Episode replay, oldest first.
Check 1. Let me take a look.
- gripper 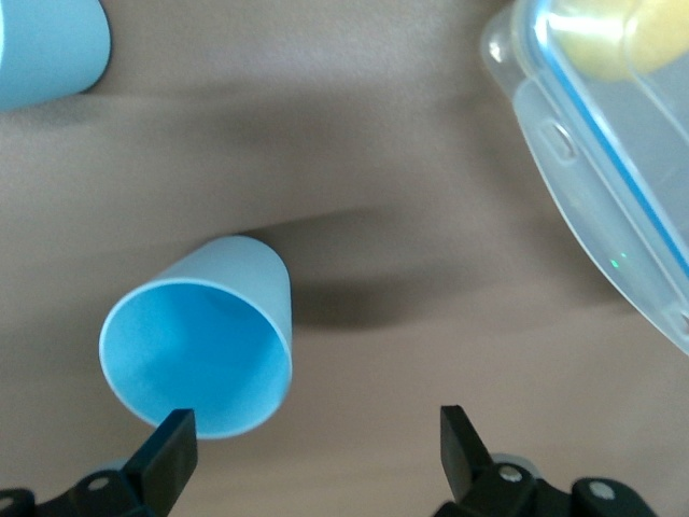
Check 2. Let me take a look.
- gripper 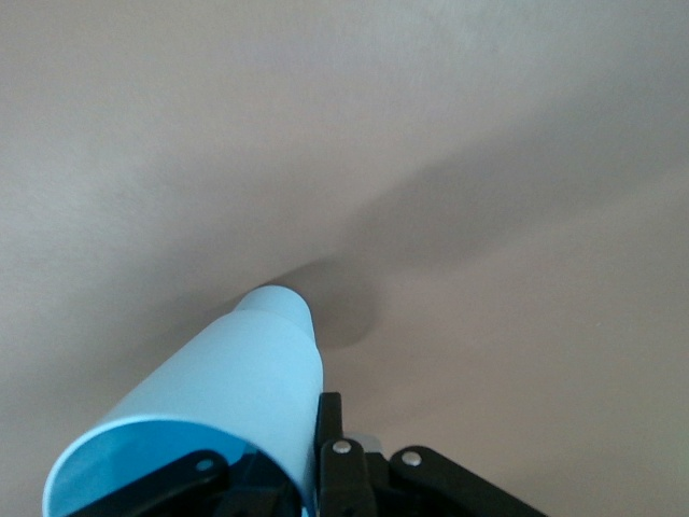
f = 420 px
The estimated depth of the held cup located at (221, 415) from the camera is 106 mm.
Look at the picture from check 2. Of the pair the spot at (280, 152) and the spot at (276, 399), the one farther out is the spot at (280, 152).
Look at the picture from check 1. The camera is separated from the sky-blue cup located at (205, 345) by 222 mm.
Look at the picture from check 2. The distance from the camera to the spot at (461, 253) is 307 mm.
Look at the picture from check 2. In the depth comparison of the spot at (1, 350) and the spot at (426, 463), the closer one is the spot at (426, 463).
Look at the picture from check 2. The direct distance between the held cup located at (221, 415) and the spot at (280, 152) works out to 205 mm.
